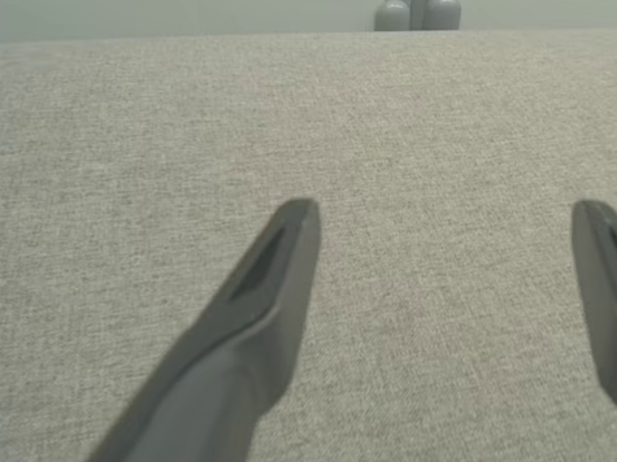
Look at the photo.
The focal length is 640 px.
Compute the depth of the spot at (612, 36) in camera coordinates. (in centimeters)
36.6 centimeters.

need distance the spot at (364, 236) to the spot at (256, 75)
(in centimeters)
11.8 centimeters.

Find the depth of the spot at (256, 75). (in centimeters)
29.4 centimeters.

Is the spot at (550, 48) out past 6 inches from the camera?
Yes.

